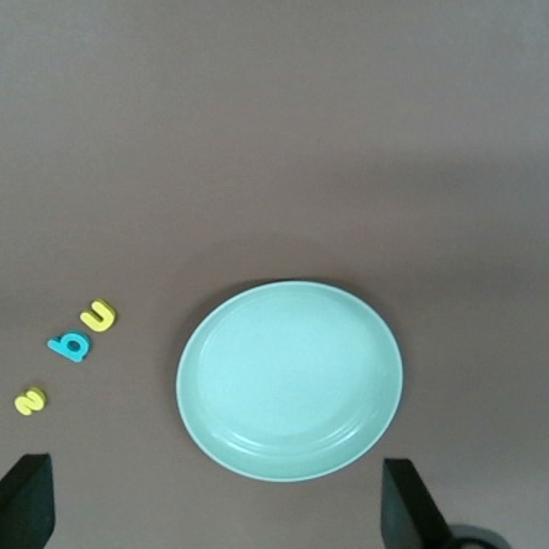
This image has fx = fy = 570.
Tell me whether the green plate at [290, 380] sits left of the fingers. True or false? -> false
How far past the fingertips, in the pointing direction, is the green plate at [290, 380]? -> approx. 0.345 m
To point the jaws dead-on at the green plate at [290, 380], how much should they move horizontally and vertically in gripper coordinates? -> right: 0.042 m / down: 0.086 m
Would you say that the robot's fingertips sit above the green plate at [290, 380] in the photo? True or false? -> false
